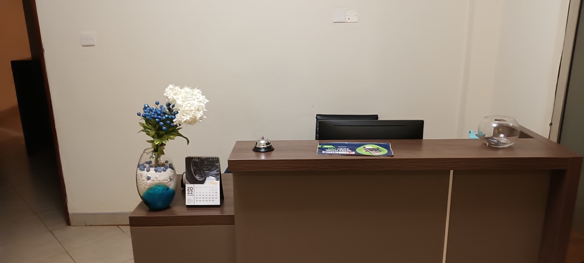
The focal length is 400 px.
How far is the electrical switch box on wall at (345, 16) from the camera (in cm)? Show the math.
Edge pixels: (332, 16), (357, 15)
Actual size ≈ 18.9 cm
Apparent size = √((357 − 332)² + (16 − 15)²) = 25 px
Distance from the camera = focal length × actual size ÷ apparent size = 400 × 18.9 ÷ 25 = 302.4 cm
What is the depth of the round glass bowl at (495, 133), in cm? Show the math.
Edge pixels: (477, 131), (520, 131)
Actual size ≈ 18.8 cm
Apparent size = 520 − 477 = 43 px
Distance from the camera = focal length × actual size ÷ apparent size = 400 × 18.8 ÷ 43 = 174.9 cm
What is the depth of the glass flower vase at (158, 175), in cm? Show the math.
Edge pixels: (151, 147), (151, 210)
Actual size ≈ 27.4 cm
Apparent size = 210 − 147 = 63 px
Distance from the camera = focal length × actual size ÷ apparent size = 400 × 27.4 ÷ 63 = 174.0 cm
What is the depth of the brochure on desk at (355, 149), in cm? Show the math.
Edge pixels: (317, 148), (391, 149)
Actual size ≈ 32.4 cm
Apparent size = √((391 − 317)² + (149 − 148)²) = 74 px
Distance from the camera = focal length × actual size ÷ apparent size = 400 × 32.4 ÷ 74 = 175.1 cm
